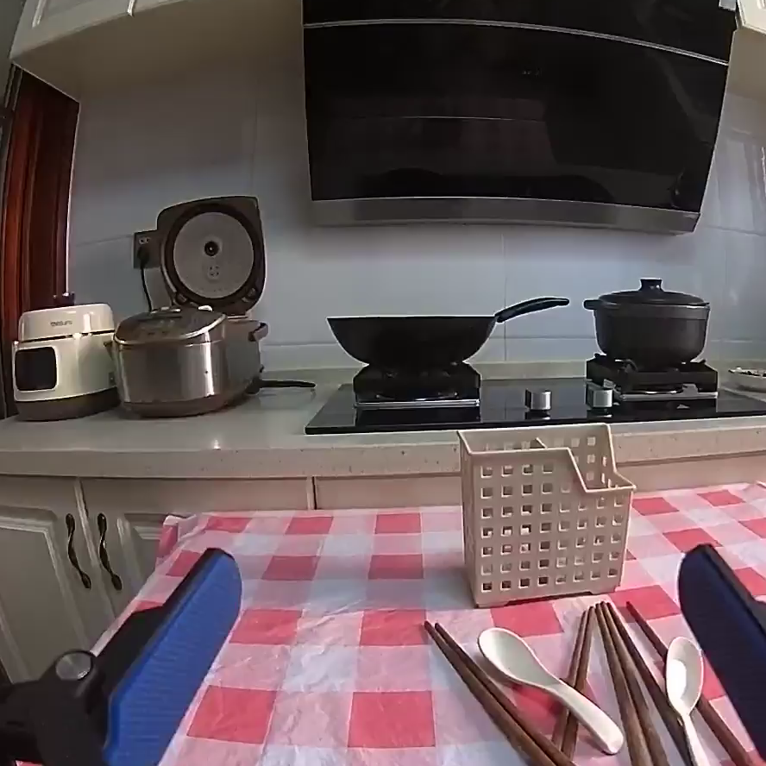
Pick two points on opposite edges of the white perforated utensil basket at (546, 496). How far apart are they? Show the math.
True span ≈ 14.6 cm
Edges: (463, 519), (629, 510)
Span in pixels = √((629 - 463)² + (519 - 510)²) = 166 px
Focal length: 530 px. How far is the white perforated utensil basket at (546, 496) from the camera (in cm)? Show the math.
Distance from the camera = focal length × true span / span in pixels = 530 × 14.6 / 166 = 46.6 cm
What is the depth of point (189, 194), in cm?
111.7
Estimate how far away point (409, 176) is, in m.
1.040
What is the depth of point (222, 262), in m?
1.067
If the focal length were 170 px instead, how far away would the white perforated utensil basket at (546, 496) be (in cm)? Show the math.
Distance from the camera = focal length × true span / span in pixels = 170 × 14.6 / 166 = 15.0 cm
